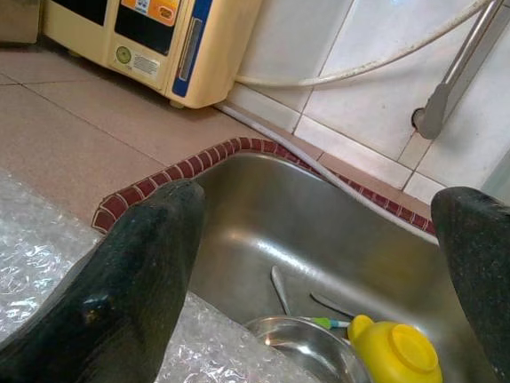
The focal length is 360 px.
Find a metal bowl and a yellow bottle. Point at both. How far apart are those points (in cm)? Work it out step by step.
Metal bowl: at (306, 351), depth ~ 40.9 cm
Yellow bottle: at (395, 355), depth ~ 39.3 cm
Difference across the image ~ 9.8 cm
Depth difference = 40.9 - 39.3 = 1.6 cm
Distance = sqrt(difference across the image**2 + depth difference**2) = sqrt(9.8**2 + 1.6**2) = 9.9 cm
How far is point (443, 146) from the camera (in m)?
0.521
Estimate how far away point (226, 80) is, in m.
0.483
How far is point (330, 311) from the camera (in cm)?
48.1
